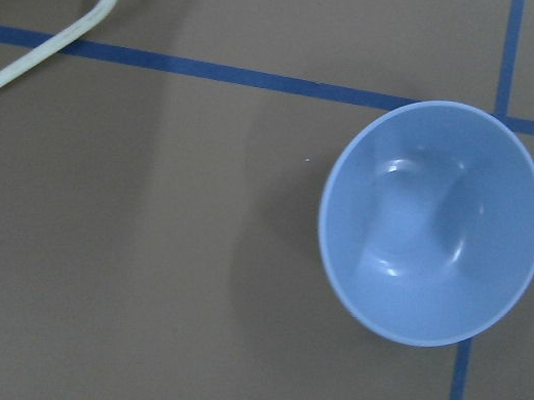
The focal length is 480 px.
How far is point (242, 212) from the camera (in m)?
0.30
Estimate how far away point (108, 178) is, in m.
0.29
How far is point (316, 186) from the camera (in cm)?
31.2
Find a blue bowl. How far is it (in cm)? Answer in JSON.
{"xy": [432, 207], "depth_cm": 31.8}
